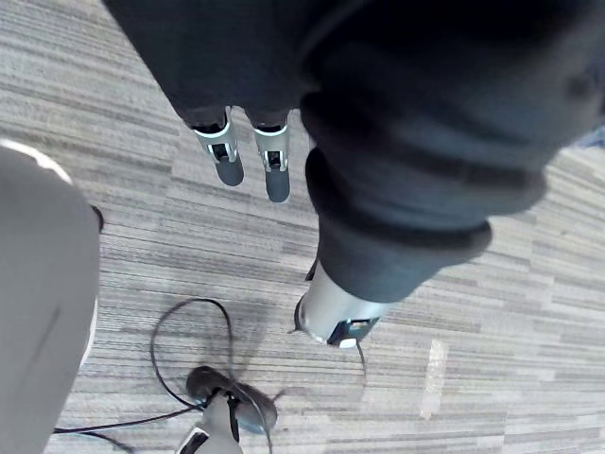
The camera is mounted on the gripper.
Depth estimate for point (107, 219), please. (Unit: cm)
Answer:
Roughly 52.0 cm from the viewpoint.
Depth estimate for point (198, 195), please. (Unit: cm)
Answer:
Roughly 56.5 cm from the viewpoint.
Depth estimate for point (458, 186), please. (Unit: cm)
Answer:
Roughly 6.5 cm from the viewpoint.
